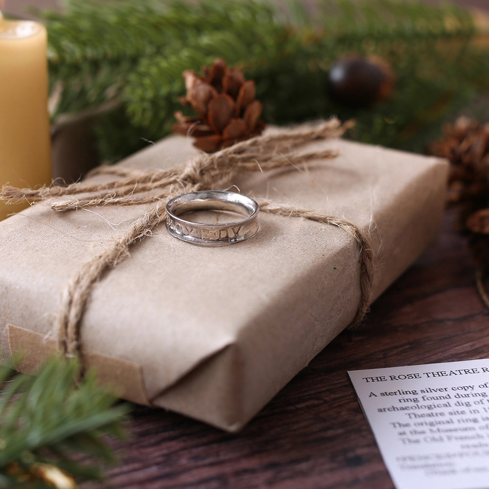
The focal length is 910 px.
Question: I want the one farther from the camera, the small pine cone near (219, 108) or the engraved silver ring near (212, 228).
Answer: small pine cone

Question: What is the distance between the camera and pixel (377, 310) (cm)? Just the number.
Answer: 24.7

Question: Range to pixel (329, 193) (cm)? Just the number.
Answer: 24.0

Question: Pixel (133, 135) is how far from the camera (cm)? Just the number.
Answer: 29.4

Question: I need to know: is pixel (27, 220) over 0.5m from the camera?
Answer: no

